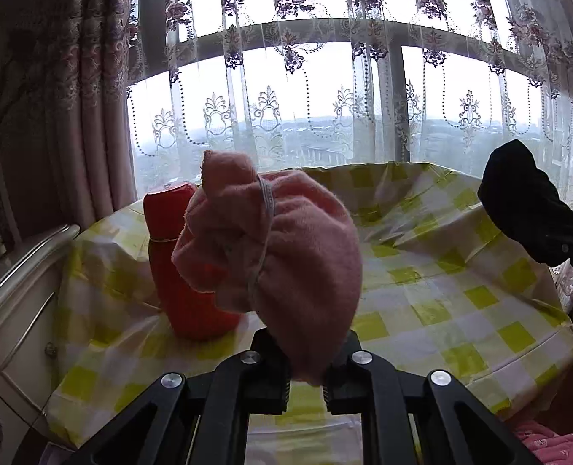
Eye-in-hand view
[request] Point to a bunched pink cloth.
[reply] (281, 251)
